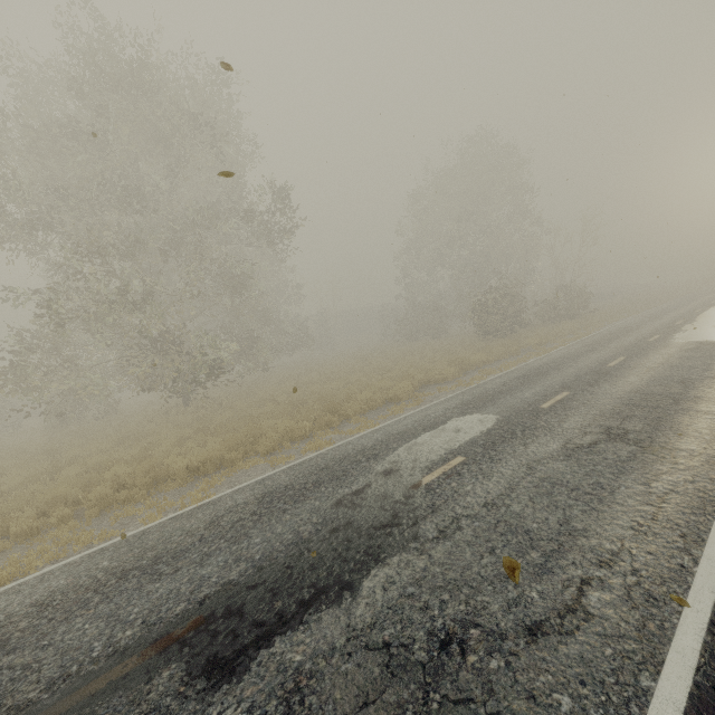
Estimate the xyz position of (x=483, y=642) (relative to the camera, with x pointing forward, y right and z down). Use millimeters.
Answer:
(3256, 1145, 2600)

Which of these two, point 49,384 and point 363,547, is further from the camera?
point 49,384

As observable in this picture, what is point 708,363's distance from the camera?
10609 mm

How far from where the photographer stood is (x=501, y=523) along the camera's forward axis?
4.86 metres

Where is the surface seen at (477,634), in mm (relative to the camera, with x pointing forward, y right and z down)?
(3348, 1125, 2589)

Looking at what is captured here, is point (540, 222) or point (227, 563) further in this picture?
point (540, 222)

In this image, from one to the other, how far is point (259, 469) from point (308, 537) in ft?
14.2

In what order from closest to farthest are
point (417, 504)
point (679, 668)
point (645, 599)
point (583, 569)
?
point (679, 668) < point (645, 599) < point (583, 569) < point (417, 504)

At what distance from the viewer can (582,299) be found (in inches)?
1160

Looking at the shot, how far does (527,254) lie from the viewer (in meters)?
31.9

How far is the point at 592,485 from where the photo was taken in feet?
17.8

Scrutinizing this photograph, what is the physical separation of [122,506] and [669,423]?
12.0 m

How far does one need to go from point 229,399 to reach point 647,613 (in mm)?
18417

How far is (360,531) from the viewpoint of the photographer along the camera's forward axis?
5.22 metres

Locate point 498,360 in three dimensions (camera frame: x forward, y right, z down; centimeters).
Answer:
(1877, 742, 15)

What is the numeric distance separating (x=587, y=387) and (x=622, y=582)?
7.79 m

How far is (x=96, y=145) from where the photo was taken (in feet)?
49.2

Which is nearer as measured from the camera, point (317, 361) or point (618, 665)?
point (618, 665)

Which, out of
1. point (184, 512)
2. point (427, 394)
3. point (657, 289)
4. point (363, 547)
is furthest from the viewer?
point (657, 289)

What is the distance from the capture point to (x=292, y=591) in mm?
4258

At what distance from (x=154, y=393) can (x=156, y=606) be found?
28993 mm

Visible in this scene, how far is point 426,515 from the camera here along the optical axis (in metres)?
5.33
